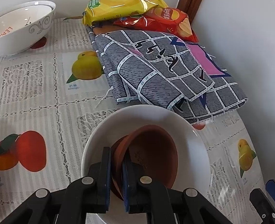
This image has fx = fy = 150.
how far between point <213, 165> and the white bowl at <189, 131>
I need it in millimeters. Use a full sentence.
A straight line from point <213, 165> to the white bowl at <189, 131> would be 103 mm long.
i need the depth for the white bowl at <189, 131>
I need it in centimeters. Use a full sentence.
The depth of the white bowl at <189, 131> is 14.9 cm.
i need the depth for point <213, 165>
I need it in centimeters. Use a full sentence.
Measured from the camera, point <213, 165> is 20.0 cm away.
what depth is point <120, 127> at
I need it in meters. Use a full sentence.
Point <120, 127> appears at a camera distance of 0.139 m.
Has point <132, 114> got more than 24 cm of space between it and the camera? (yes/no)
No
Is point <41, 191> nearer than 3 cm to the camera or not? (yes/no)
No
